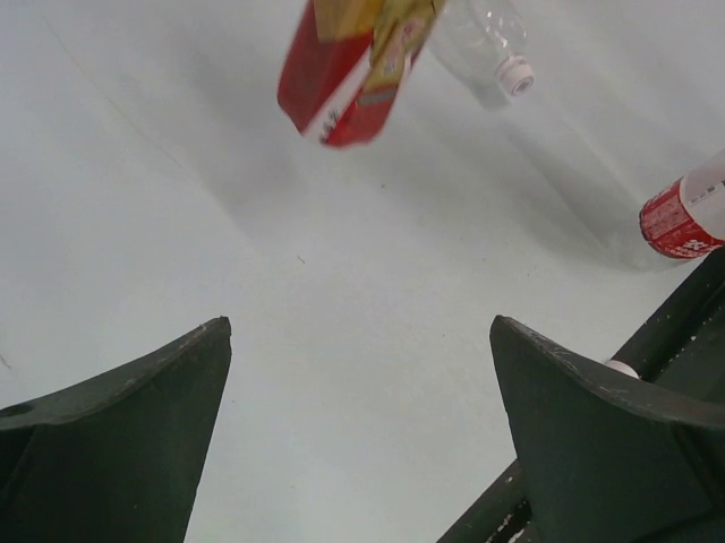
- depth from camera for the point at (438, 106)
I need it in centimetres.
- ~44.8 cm
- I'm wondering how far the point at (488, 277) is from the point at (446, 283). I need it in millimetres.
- ~39 mm
